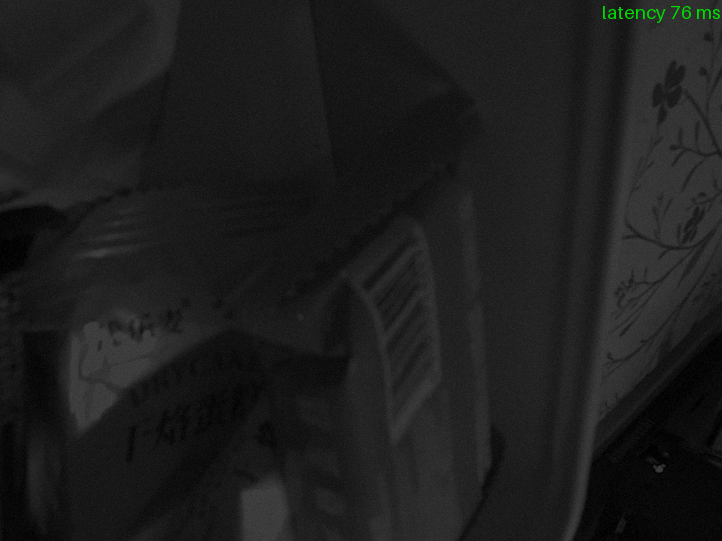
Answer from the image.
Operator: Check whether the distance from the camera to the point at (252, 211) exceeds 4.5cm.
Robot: yes
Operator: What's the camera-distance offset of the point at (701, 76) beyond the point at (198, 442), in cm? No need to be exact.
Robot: 15cm
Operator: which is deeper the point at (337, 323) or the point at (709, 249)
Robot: the point at (709, 249)
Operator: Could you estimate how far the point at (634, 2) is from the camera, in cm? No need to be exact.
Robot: 8cm
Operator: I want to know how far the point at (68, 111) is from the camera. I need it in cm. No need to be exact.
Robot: 7cm
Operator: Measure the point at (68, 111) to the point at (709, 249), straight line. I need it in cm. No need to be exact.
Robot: 31cm
